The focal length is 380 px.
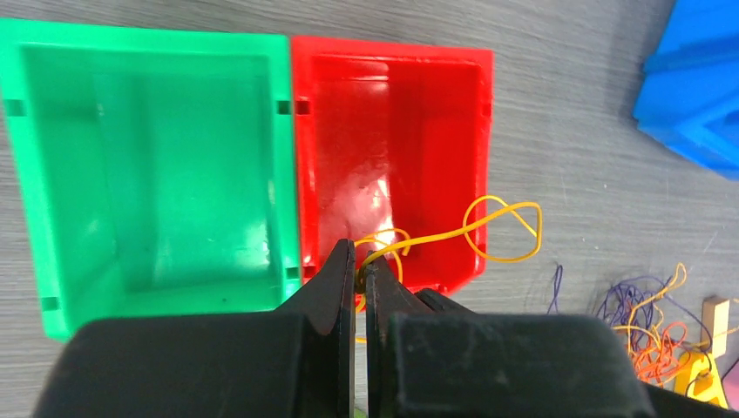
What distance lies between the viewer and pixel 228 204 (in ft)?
0.868

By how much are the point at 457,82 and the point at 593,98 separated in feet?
0.619

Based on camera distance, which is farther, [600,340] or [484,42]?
[484,42]

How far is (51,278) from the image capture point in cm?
17.3

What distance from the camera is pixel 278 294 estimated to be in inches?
10.40

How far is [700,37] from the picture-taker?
1.047 ft

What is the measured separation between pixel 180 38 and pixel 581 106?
33.3cm

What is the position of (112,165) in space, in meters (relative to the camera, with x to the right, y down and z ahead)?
(-0.161, -0.028, 0.235)

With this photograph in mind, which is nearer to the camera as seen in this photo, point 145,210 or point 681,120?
point 145,210

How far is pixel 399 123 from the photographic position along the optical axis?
11.42 inches

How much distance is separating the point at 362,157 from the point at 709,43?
0.985 ft

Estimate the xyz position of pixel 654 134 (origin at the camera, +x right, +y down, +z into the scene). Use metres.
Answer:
(0.261, -0.069, 0.341)

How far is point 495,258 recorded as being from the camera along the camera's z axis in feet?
1.127

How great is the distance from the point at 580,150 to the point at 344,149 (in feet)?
0.760

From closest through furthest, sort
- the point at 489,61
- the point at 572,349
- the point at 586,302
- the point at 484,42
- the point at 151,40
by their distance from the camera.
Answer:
1. the point at 572,349
2. the point at 151,40
3. the point at 489,61
4. the point at 484,42
5. the point at 586,302

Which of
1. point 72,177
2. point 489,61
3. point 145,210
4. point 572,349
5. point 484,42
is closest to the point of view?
point 572,349

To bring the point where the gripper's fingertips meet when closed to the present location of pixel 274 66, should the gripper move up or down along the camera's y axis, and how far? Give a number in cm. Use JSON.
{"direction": "up", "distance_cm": 8.9}

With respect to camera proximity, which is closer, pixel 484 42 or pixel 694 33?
pixel 484 42

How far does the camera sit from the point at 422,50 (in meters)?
0.209

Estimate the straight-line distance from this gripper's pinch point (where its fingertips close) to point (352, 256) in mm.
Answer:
22

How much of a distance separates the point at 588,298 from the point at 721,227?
0.206 meters

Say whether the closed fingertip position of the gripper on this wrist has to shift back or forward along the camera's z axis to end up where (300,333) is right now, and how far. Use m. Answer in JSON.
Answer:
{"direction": "back", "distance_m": 0.115}

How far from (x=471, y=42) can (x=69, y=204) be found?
0.949ft

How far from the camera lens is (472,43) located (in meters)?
0.301

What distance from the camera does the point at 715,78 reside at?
29.9 centimetres

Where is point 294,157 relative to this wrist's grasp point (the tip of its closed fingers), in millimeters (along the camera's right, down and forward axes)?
(-36, -46, 49)

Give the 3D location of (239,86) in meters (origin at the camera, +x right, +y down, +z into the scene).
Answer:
(-0.087, -0.082, 0.250)
